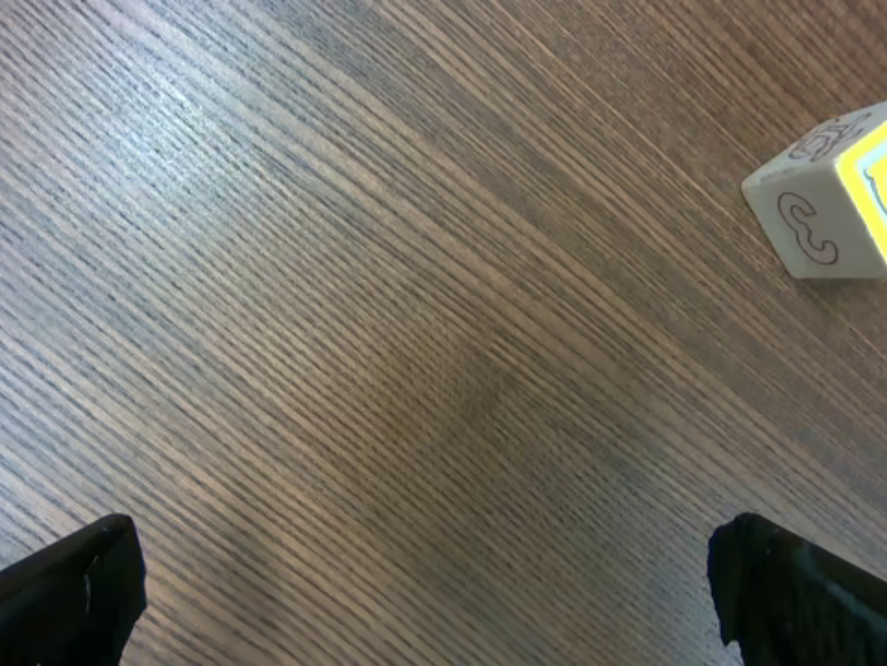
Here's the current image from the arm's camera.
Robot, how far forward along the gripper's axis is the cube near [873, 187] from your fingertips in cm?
5.5 cm.

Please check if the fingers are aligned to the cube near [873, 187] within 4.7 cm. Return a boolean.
False

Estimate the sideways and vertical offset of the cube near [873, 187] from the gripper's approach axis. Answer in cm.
9.2 cm right; 4.5 cm up.

